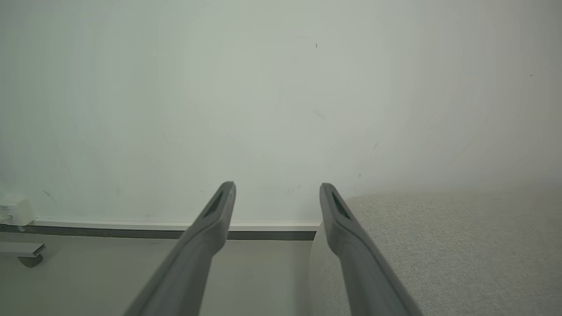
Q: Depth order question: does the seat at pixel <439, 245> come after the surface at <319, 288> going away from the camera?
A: no
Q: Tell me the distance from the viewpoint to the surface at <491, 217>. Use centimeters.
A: 29.1 centimeters
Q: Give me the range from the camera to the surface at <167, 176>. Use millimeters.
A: 655 millimeters
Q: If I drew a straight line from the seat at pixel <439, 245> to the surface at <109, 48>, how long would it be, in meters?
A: 0.765 meters
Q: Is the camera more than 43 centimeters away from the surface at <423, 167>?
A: yes
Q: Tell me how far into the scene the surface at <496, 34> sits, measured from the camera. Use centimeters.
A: 45.5 centimeters
